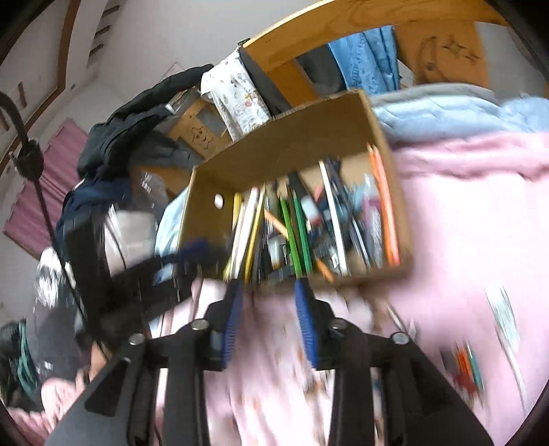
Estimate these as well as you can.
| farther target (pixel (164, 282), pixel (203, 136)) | pixel (203, 136) |
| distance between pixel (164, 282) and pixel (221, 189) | 24.4 centimetres |
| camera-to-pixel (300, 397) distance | 18.3 centimetres |
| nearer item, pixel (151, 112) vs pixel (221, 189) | pixel (221, 189) |
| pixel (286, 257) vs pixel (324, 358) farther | pixel (286, 257) |
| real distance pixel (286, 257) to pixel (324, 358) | 18.7 centimetres |
